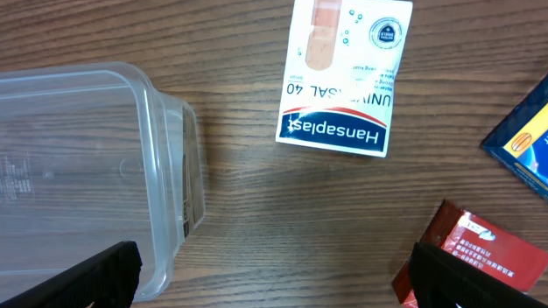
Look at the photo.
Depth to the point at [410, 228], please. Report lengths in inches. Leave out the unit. 9.4
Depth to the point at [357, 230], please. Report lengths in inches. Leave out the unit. 9.6
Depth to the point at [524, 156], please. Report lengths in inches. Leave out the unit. 7.8
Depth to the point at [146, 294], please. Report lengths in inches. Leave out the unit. 6.1
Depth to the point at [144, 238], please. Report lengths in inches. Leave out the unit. 10.3
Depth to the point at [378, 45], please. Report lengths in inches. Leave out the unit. 7.5
